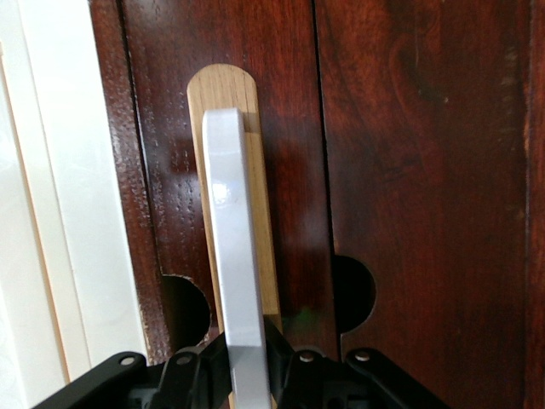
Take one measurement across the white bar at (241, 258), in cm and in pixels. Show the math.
Physical span ≈ 1.4 cm
Endpoints: (217, 261), (256, 257)
Span in pixels = sqrt((256 - 217)^2 + (261 - 257)^2) = 39 px
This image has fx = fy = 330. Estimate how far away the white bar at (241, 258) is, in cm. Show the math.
Distance = focal length * physical span / span in pixels = 330 * 1.4 / 39 = 11.8 cm
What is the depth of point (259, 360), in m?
0.119
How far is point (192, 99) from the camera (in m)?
0.139
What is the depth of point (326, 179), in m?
0.150
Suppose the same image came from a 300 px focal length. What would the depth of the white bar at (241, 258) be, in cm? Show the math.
Distance = focal length * physical span / span in pixels = 300 * 1.4 / 39 = 10.8 cm
